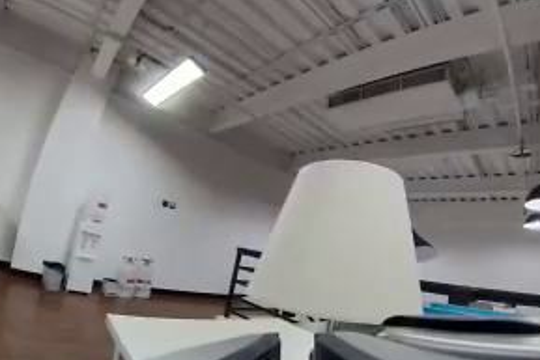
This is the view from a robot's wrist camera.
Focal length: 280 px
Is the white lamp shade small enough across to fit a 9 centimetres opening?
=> no
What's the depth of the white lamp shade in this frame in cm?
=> 25.2 centimetres or so.
